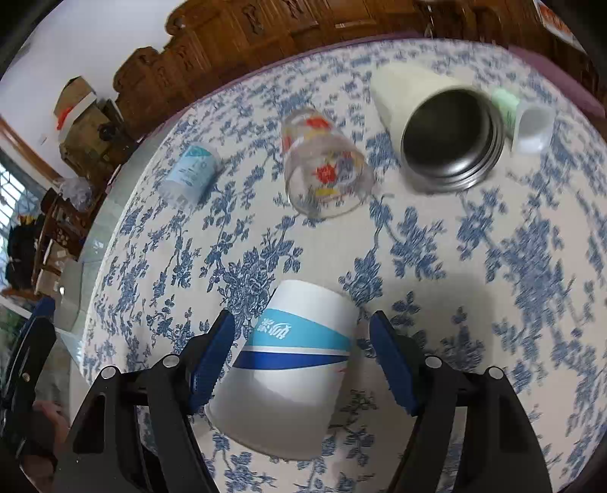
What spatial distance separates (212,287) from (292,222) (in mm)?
97

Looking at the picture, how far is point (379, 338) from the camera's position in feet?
0.325

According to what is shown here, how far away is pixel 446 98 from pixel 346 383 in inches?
8.76

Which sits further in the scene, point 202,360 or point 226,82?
point 226,82

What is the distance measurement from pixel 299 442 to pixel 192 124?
2.131ft

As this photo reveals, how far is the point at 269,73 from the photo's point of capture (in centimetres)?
46.9

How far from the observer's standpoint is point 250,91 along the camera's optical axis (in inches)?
17.25

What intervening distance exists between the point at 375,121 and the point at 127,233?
456 millimetres

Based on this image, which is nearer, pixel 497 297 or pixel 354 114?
pixel 497 297

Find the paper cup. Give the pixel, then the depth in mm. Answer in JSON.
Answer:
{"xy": [288, 364], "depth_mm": 96}

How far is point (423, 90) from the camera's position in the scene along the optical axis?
0.102m

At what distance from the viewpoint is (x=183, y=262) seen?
243 millimetres

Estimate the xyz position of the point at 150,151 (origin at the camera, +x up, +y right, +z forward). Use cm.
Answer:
(33.0, -48.0, 57.1)

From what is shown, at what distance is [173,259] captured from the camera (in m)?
0.253

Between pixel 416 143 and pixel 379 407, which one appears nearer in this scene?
pixel 379 407

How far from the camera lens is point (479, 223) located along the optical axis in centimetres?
13.9

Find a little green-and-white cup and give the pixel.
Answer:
[526,121]

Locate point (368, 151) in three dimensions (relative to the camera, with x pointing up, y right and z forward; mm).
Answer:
(105, 66, 211)

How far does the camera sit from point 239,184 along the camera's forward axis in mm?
265

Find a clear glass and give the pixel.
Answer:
[323, 167]

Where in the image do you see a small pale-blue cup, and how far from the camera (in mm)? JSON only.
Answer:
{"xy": [192, 173], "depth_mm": 251}

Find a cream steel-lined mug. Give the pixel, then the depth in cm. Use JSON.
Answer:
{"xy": [436, 125], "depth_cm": 14.8}
